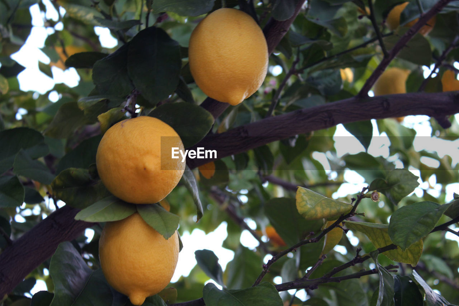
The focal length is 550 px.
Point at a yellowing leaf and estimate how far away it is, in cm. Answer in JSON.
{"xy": [385, 240], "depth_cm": 48.1}
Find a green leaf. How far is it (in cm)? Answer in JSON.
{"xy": [154, 63], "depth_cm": 50.3}
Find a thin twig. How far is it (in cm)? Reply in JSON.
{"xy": [311, 239], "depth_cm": 47.2}
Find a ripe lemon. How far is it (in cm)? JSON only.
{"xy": [228, 56], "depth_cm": 45.7}
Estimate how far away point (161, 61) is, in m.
0.504
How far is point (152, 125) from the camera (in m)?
0.436
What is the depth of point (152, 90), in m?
0.491
